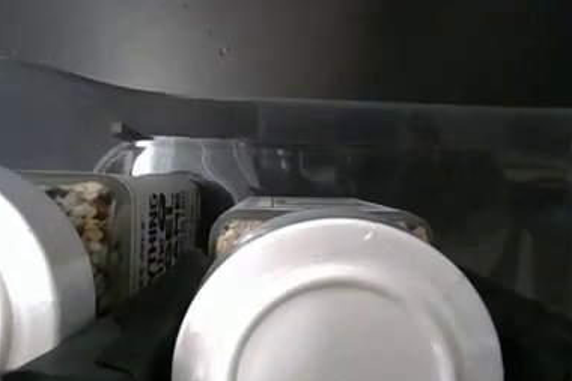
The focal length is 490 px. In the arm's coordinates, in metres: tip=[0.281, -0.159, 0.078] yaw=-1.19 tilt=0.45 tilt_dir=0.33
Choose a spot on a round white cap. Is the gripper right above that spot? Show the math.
Round white cap: pixel (337, 365)
Spot straight below the gripper: (311, 277)
Error right in the image ≈ -0.001 m
Error up in the image ≈ -0.008 m
Image right, in the arm's axes = (cos(yaw), sin(yaw)) = (cos(-1.19), sin(-1.19)) = (0.372, -0.928)
Image up, in the arm's axes = (-sin(yaw), cos(yaw)) = (0.928, 0.372)
Move = error right · image right + error up · image up = -0.001 · (0.372, -0.928) + (-0.008) · (0.928, 0.372) = (-0.008, -0.002) m
Target = tip + move = (0.281, -0.159) + (-0.008, -0.002) = (0.273, -0.161) m
Length of the move = √((-0.008)² + (-0.002)²) = 0.008 m
Lined up (within 0.02 m)? 0.008 < 0.02, so yes
